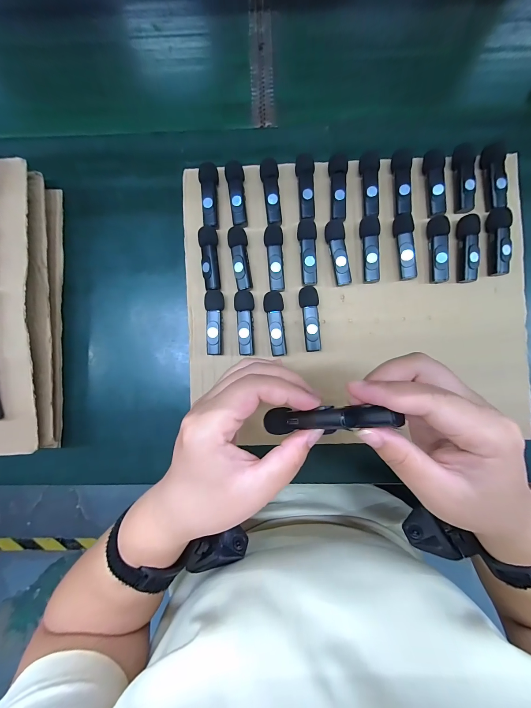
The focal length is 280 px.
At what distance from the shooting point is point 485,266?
28.2 centimetres

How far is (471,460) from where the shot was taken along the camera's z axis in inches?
5.80

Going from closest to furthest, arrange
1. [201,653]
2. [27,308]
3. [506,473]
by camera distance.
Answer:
[506,473] < [201,653] < [27,308]

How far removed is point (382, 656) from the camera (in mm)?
166

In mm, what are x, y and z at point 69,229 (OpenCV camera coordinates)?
(-226, -143, 318)

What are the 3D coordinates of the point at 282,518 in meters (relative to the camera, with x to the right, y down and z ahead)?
(0.020, 0.187, 0.312)

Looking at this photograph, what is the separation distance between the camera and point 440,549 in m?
0.22

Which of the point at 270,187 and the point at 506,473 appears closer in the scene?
the point at 506,473

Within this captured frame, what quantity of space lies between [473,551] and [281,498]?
0.19 m

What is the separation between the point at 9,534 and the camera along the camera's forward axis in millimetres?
987

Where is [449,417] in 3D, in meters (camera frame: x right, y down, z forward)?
(0.094, 0.032, 0.141)

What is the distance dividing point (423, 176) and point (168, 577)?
0.43 meters

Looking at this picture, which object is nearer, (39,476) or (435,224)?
(435,224)

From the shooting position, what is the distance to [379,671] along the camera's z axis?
0.528 ft

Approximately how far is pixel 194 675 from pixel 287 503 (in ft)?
0.61

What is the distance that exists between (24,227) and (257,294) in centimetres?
24.0

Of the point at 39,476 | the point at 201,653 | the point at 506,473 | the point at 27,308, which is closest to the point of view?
the point at 506,473

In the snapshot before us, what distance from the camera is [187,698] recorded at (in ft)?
0.49

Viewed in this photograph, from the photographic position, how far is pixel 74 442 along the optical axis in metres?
0.32

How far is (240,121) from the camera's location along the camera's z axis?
1.092 feet

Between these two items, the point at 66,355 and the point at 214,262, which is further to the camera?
the point at 66,355

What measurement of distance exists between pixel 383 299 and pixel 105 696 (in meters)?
0.38

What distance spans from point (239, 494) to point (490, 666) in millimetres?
180
